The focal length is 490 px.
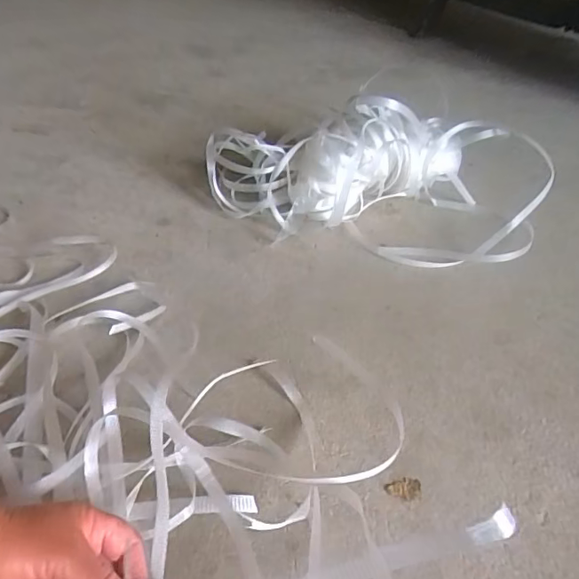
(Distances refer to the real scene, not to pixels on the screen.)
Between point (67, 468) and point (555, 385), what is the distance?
17.85 inches

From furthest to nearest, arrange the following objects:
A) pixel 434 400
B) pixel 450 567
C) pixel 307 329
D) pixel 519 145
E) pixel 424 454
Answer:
pixel 519 145 > pixel 307 329 > pixel 434 400 > pixel 424 454 > pixel 450 567

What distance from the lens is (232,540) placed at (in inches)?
14.69

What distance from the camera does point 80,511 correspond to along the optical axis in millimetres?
316

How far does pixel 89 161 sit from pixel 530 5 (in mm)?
1191

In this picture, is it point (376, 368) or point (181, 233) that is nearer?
point (376, 368)

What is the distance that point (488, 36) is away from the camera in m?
1.389

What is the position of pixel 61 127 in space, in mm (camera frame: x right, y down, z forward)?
(-431, -307, 935)

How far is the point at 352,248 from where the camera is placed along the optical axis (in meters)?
0.643

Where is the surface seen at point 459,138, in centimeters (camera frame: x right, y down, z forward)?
(25.0, -22.2, 72.1)

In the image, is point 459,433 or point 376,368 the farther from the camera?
point 376,368

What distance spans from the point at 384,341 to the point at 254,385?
149 millimetres

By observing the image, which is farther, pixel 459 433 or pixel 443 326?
pixel 443 326

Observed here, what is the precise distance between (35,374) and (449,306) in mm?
443

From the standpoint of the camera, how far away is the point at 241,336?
52.5 cm

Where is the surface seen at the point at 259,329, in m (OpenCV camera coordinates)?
(-0.032, 0.043, 0.532)

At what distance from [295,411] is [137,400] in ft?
0.469

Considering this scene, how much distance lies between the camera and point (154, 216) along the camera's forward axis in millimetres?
689

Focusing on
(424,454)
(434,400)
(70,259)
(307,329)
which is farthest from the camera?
(70,259)

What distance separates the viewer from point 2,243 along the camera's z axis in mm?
614

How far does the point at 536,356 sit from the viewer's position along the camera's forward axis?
529mm

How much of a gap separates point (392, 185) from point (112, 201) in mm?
403

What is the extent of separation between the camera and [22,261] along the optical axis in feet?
1.996
